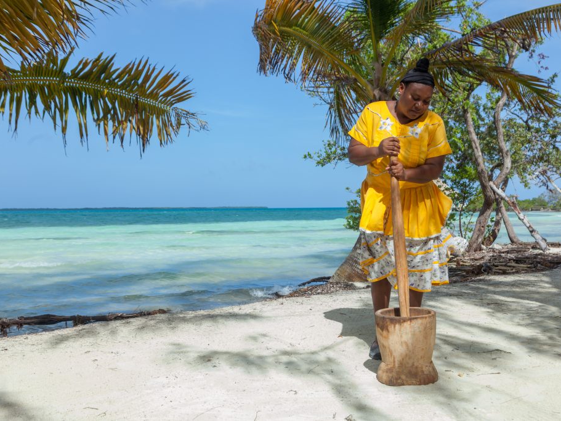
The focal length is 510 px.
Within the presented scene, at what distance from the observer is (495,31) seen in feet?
20.0

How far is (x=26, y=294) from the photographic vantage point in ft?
26.5

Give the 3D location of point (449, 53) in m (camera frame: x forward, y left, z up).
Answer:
(6.37, -2.11, 1.96)

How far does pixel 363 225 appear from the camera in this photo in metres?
2.90

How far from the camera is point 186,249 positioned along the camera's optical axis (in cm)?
1663

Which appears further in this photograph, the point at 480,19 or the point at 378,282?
the point at 480,19

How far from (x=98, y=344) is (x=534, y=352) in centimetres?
278

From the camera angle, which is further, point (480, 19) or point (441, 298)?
point (480, 19)

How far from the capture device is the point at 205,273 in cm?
1047

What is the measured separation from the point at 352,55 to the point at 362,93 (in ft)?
1.77

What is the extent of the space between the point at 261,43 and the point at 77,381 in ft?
16.4

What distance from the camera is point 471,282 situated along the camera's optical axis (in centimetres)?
589

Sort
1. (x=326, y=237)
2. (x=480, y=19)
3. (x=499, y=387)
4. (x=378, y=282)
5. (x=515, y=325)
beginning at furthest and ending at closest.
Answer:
(x=326, y=237) > (x=480, y=19) > (x=515, y=325) > (x=378, y=282) > (x=499, y=387)

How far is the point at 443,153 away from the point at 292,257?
36.5 feet

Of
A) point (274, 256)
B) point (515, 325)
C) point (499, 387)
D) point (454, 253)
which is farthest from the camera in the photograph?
point (274, 256)

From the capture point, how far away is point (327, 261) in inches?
504

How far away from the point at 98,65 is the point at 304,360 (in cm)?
323

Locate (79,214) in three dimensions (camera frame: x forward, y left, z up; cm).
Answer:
(6721, 2638, -57)

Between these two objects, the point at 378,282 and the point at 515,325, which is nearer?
the point at 378,282

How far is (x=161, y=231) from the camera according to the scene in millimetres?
28693

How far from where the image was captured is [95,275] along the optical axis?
34.4 ft

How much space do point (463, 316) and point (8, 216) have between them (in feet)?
219

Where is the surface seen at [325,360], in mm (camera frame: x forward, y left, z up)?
(3034, -268, -890)
